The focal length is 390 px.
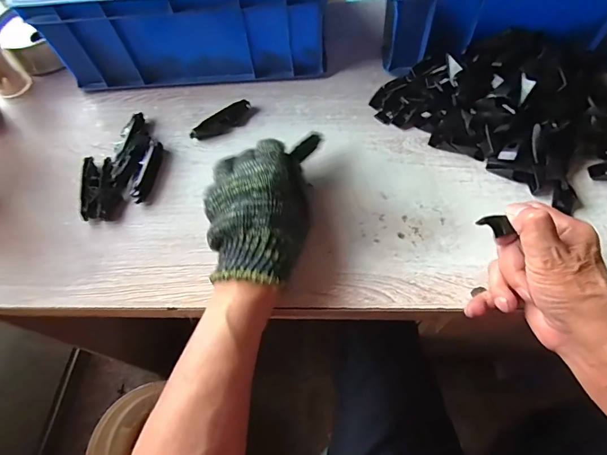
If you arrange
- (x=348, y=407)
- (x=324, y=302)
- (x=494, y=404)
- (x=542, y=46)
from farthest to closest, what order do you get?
(x=494, y=404) > (x=348, y=407) > (x=542, y=46) > (x=324, y=302)

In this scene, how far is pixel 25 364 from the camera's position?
115.7 cm

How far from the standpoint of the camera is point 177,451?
28.0 centimetres

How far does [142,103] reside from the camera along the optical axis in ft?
1.670

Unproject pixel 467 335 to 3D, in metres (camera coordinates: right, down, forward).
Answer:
(0.412, 0.272, 0.981)

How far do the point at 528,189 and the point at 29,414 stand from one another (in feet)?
4.691

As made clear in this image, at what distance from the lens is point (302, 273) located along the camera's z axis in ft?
1.279

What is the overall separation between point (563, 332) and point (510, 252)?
71 mm

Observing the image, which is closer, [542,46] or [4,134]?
[542,46]

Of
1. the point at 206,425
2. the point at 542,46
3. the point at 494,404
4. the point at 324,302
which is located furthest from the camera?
the point at 494,404

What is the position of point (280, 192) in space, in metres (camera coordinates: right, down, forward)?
(-0.020, -0.032, 0.349)

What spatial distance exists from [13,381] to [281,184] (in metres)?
1.222

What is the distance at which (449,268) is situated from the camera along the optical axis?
382 millimetres

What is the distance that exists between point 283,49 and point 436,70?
0.603 ft

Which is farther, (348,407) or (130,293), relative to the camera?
(348,407)

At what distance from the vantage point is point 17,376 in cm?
113.7

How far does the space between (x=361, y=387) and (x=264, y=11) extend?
1.680ft

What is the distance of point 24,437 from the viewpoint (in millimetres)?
1150

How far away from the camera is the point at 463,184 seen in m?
0.423

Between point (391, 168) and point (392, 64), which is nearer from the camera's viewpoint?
point (391, 168)

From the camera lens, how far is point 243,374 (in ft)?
1.041

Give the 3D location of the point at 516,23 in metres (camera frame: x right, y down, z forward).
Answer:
(0.236, -0.226, 0.431)

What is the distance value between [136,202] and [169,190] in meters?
0.038
